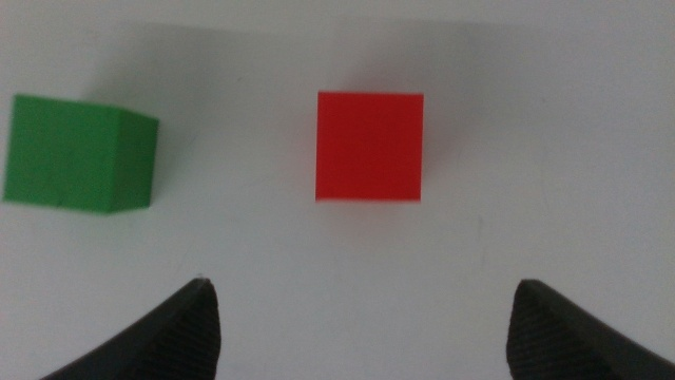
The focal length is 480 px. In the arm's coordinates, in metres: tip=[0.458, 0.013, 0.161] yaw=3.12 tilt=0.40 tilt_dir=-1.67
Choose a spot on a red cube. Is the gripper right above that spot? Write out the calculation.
Red cube: pixel (369, 146)
Spot straight below the gripper: (339, 261)
Error right in the picture: about 0.012 m
Error up in the picture: about 0.058 m
Picture right, in the arm's axes = (cos(yaw), sin(yaw)) = (cos(3.12), sin(3.12)) = (-1.000, 0.022)
Picture up, in the arm's axes = (-sin(yaw), cos(yaw)) = (-0.022, -1.000)
Move = error right * picture right + error up * picture up = 0.012 * (-1.000, 0.022) + 0.058 * (-0.022, -1.000) = (-0.013, -0.058) m
New position = tip + move = (0.458, 0.013) + (-0.013, -0.058) = (0.445, -0.045) m
Distance to move = sqrt((-0.013)^2 + (-0.058)^2) = 0.059 m
Lined up (within 0.02 m)? 0.059 >= 0.02, so no
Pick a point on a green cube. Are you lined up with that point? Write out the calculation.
Green cube: pixel (77, 154)
Spot straight below the gripper: (339, 261)
Error right in the picture: about -0.123 m
Error up in the picture: about 0.054 m
Picture right, in the arm's axes = (cos(yaw), sin(yaw)) = (cos(3.12), sin(3.12)) = (-1.000, 0.022)
Picture up, in the arm's axes = (-sin(yaw), cos(yaw)) = (-0.022, -1.000)
Move = error right * picture right + error up * picture up = -0.123 * (-1.000, 0.022) + 0.054 * (-0.022, -1.000) = (0.122, -0.057) m
New position = tip + move = (0.458, 0.013) + (0.122, -0.057) = (0.580, -0.044) m
Distance to move = sqrt(0.122^2 + (-0.057)^2) = 0.135 m
Lined up (within 0.02 m)? 0.135 >= 0.02, so no
